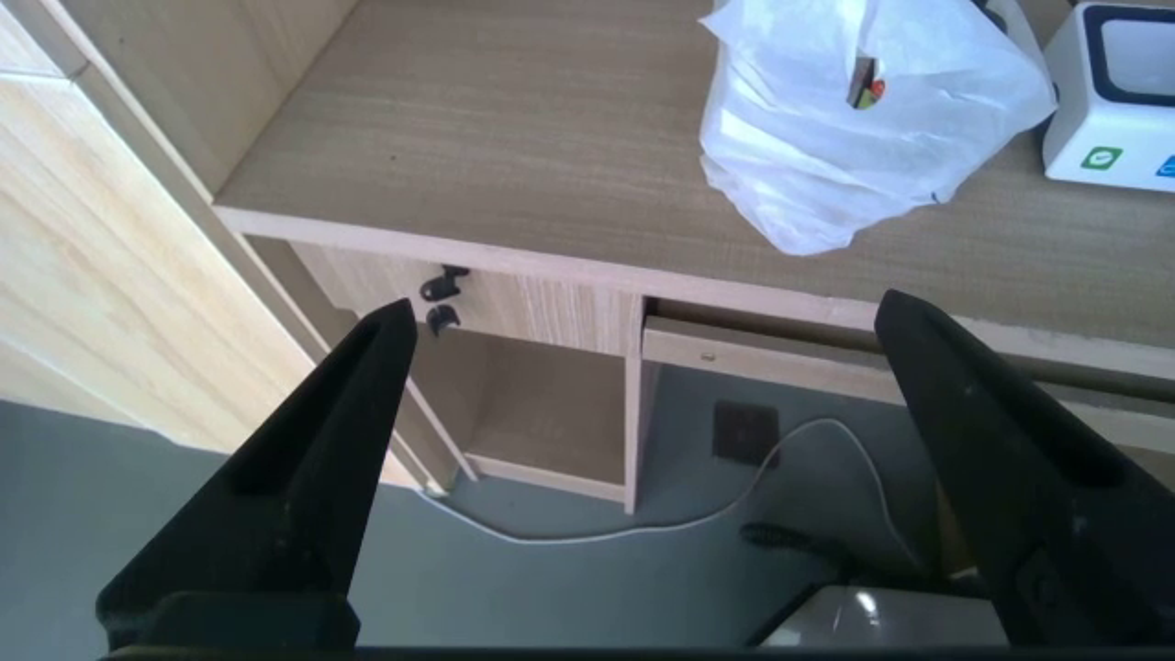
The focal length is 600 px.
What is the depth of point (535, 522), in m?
0.922
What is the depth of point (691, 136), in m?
0.415
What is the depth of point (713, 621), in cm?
83.4
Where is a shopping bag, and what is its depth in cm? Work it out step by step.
Pixel: (863, 129)
Edges: (702, 128), (1030, 128)
Size in the image = 1030 - 702 = 328 px
Actual size ≈ 17.3 cm
Depth = focal length · actual size / size in the image = 600 · 17.3 / 328 = 31.6 cm
